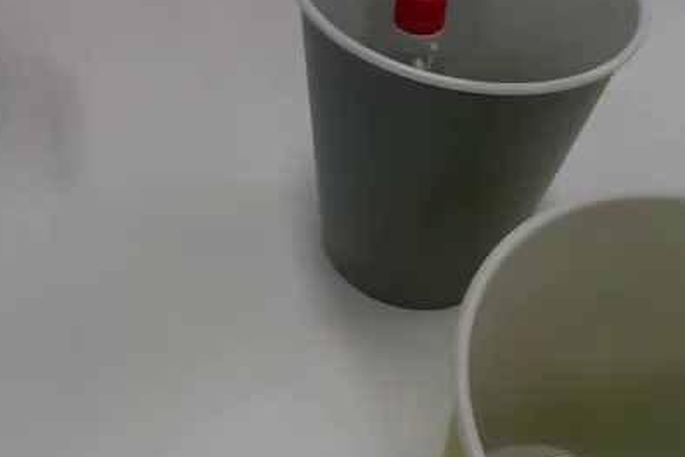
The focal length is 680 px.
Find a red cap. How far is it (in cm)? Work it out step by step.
Location: (419, 4)
Opposite edges: (397, 1), (445, 7)
Size in the image = sqrt((445 - 397)^2 + (7 - 1)^2) = 48 px
Real size: about 2.9 cm
Distance from the camera = focal length * real size / size in the image = 680 * 2.9 / 48 = 41.1 cm
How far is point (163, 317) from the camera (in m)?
0.505
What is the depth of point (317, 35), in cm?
36.0
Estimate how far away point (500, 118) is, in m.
0.349
